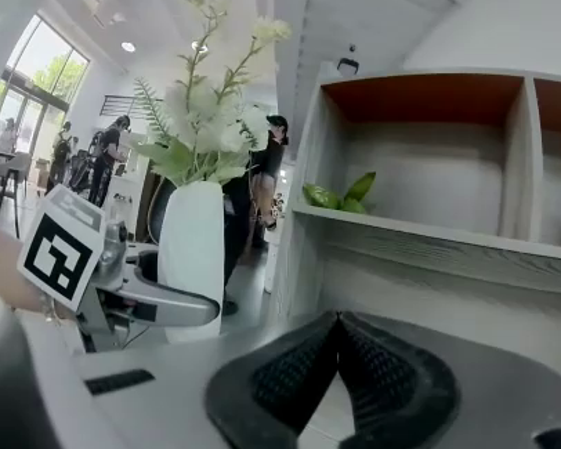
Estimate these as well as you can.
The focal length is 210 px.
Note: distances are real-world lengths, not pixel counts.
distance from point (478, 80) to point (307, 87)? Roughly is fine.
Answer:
3.06 m
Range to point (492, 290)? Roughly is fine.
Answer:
0.20 m
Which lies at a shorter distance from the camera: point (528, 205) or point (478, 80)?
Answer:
Point (528, 205)
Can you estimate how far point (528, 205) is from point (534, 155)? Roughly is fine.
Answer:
0.05 m
